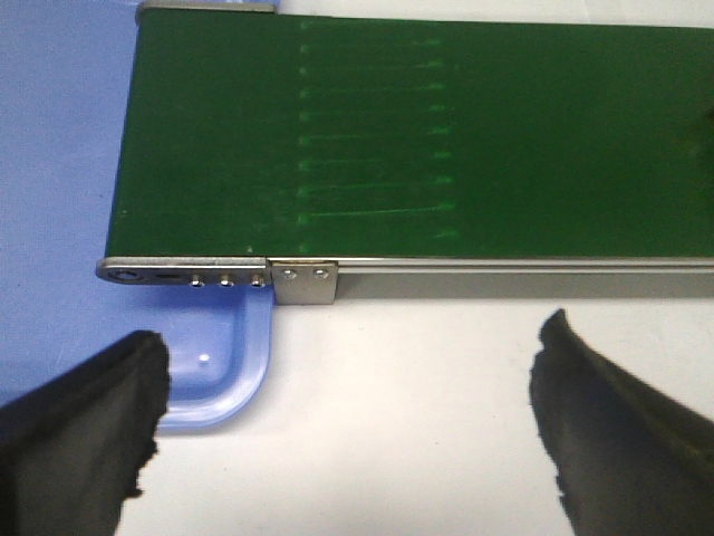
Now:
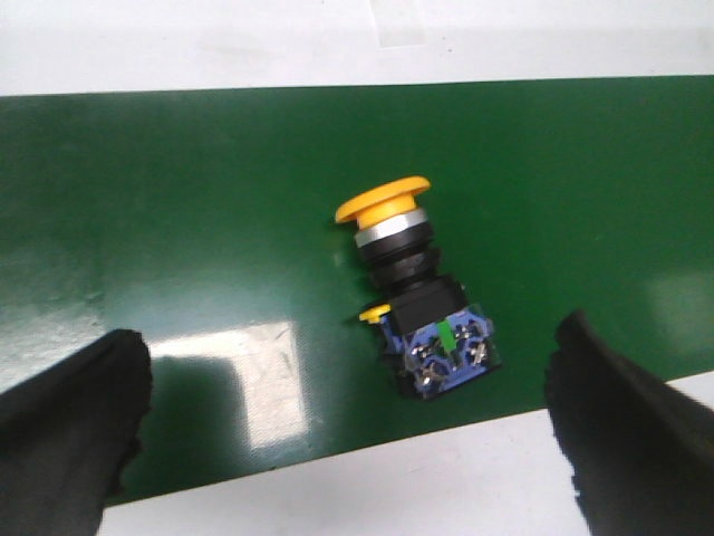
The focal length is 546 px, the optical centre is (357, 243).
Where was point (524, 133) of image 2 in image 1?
out of view
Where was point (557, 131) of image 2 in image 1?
out of view
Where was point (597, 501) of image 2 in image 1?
on the gripper
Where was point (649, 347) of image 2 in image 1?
out of view
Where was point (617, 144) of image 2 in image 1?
out of view
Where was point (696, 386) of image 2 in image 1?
out of view
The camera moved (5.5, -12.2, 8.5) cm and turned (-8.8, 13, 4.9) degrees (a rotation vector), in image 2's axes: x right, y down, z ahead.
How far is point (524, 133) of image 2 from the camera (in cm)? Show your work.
In image 1: out of view, so can't triangulate
Estimated depth ≈ 26.5 cm
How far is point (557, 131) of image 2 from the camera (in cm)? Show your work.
In image 1: out of view, so can't triangulate
Estimated depth ≈ 27.0 cm
